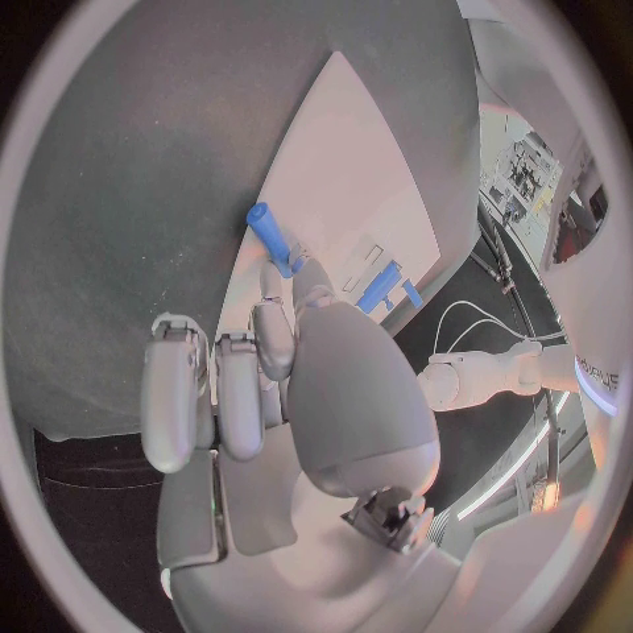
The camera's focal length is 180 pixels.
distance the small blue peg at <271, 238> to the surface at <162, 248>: 6.9 centimetres
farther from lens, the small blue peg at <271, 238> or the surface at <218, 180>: The small blue peg at <271, 238>
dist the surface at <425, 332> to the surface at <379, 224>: 67.5 centimetres
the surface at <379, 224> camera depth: 16.3 centimetres
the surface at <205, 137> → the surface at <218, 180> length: 2.1 centimetres
